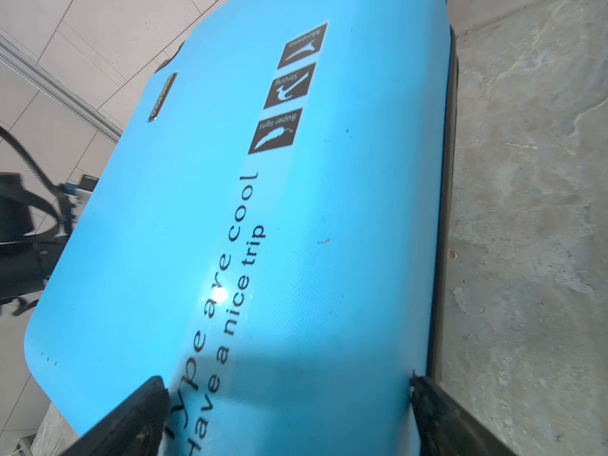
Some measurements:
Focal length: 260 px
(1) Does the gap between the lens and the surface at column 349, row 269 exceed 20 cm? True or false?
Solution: False
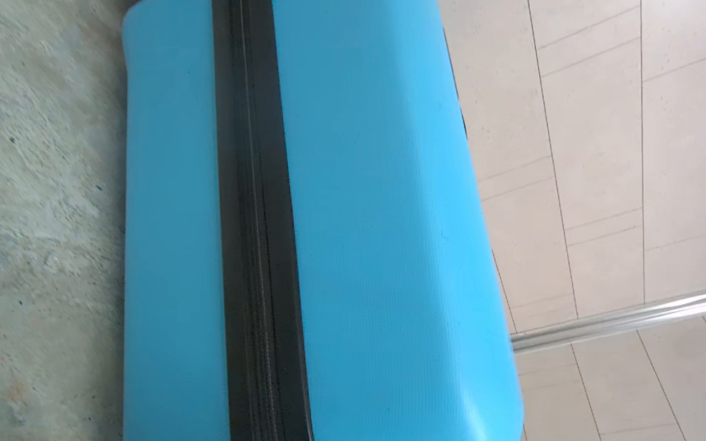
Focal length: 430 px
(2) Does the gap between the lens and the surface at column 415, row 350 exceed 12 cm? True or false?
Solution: True
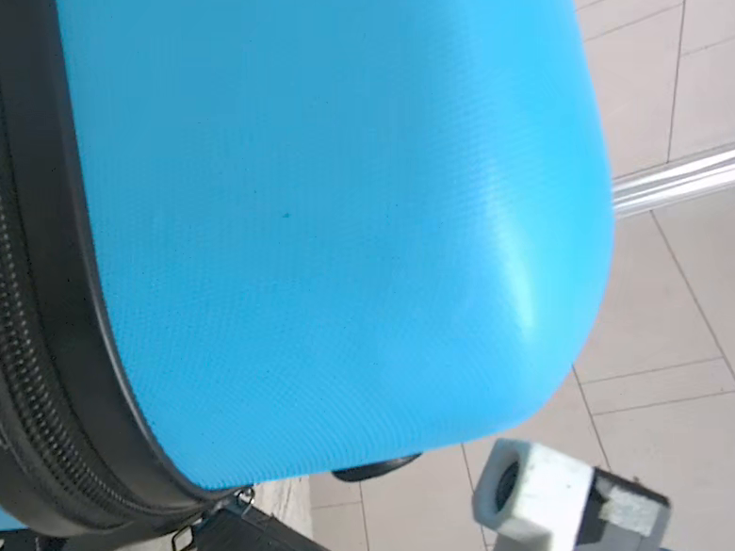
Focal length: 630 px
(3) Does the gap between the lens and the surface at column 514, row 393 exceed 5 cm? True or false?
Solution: True
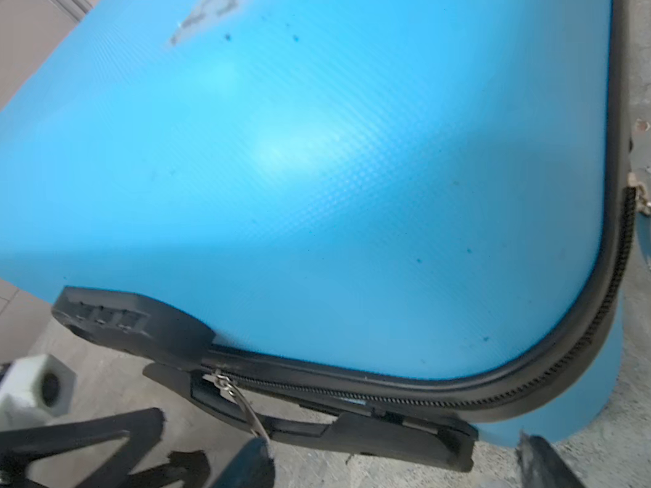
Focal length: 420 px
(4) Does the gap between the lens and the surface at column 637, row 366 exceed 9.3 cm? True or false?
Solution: True
